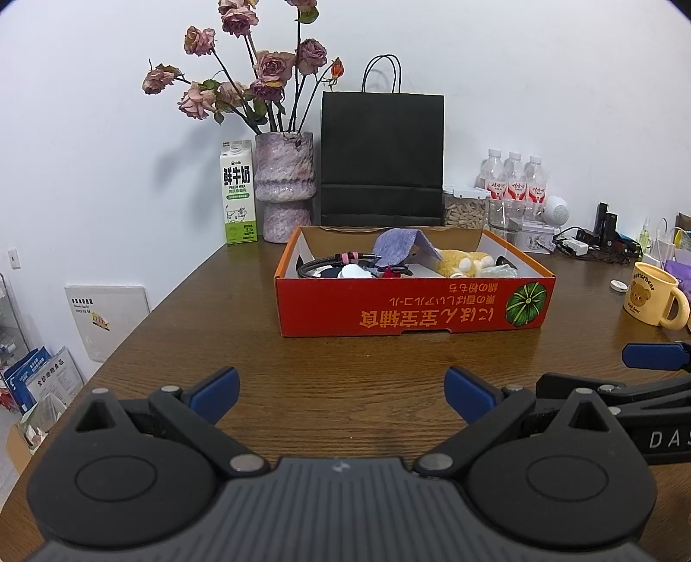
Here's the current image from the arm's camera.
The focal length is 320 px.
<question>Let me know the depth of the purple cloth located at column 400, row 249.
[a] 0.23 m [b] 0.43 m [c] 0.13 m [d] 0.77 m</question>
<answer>b</answer>
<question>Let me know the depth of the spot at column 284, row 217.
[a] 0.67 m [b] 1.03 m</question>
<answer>a</answer>
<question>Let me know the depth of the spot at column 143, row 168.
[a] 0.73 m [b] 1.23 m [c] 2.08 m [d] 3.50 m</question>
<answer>a</answer>
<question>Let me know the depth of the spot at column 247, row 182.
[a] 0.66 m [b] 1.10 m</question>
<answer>a</answer>
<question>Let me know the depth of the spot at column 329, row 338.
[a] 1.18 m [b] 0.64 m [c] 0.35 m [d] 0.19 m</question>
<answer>c</answer>
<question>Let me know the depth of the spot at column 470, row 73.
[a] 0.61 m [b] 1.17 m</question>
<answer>a</answer>
